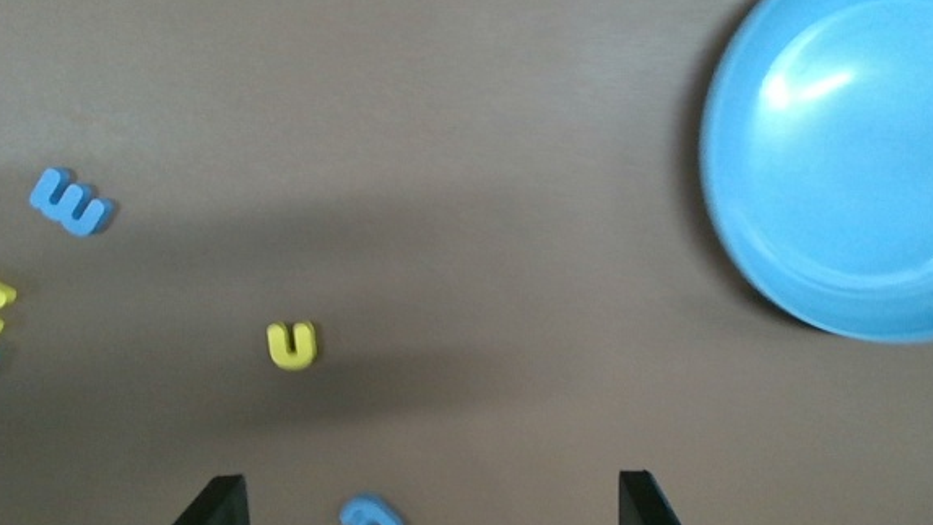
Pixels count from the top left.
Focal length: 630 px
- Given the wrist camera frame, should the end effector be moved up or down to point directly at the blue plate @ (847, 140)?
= up
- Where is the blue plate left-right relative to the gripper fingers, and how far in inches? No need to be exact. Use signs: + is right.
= 8
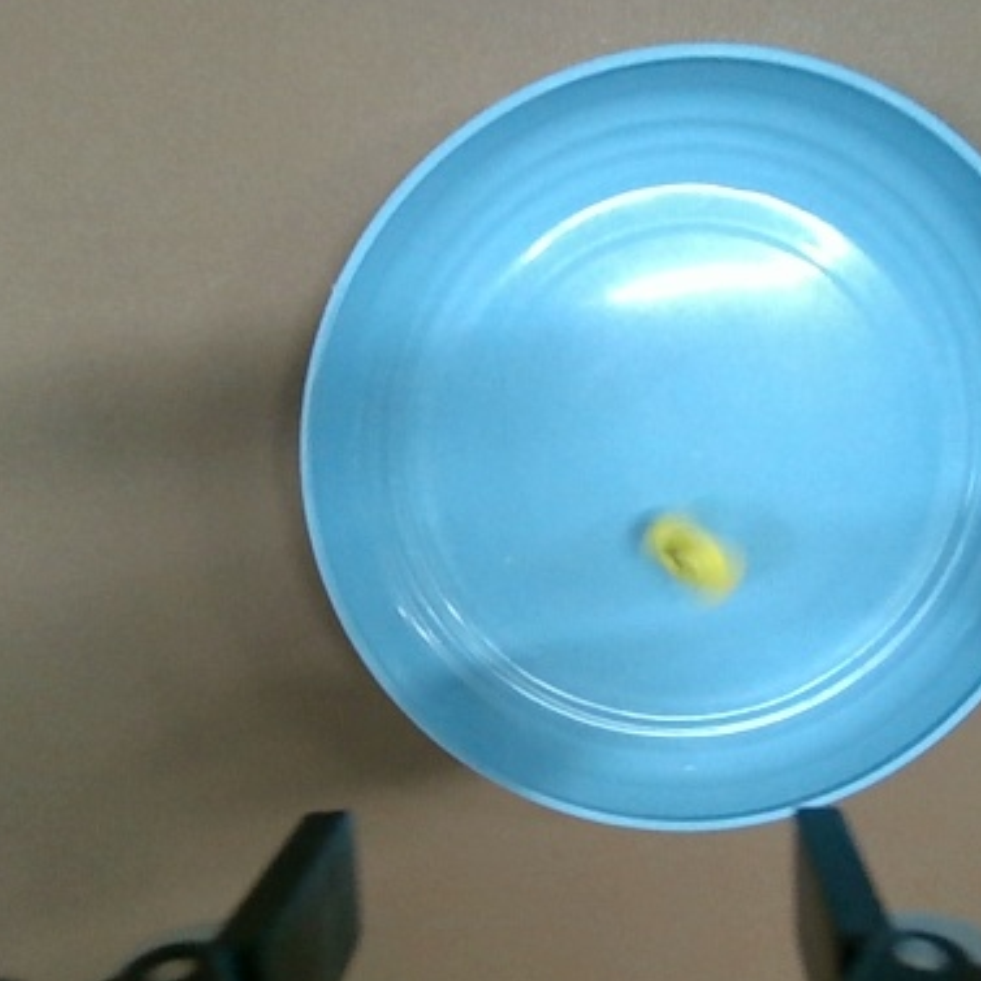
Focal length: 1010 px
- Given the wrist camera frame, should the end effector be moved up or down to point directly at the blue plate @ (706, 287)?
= up
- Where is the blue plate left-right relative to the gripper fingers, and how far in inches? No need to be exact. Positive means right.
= 1
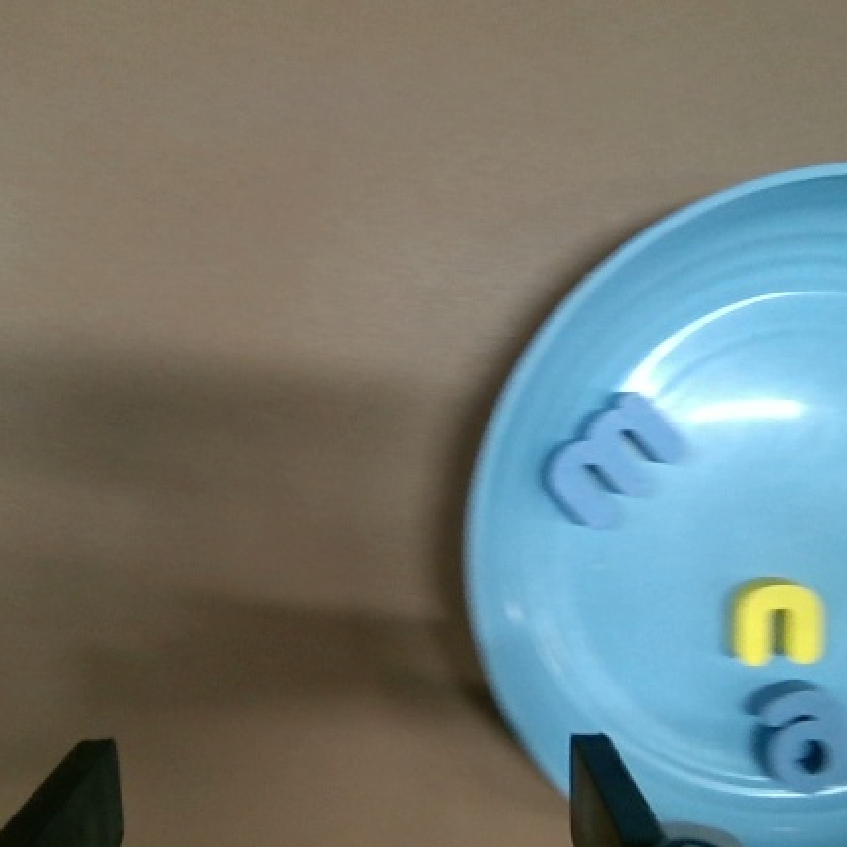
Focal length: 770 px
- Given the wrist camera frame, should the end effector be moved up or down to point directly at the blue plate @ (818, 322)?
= up
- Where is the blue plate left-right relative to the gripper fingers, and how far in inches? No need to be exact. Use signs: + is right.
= 5
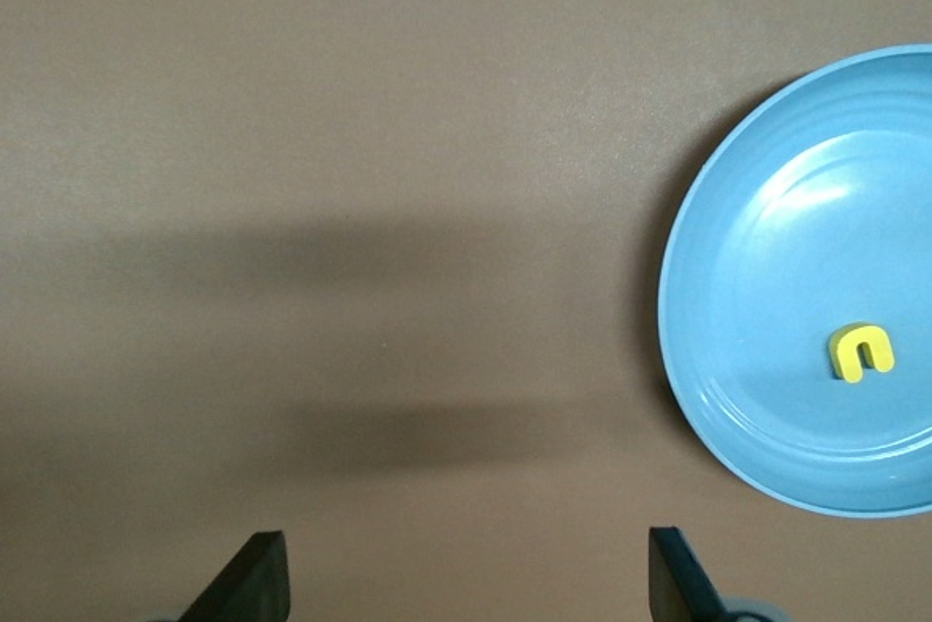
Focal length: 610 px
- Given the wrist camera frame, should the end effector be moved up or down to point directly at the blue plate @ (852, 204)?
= up
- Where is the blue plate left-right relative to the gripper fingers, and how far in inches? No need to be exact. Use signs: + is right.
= 6
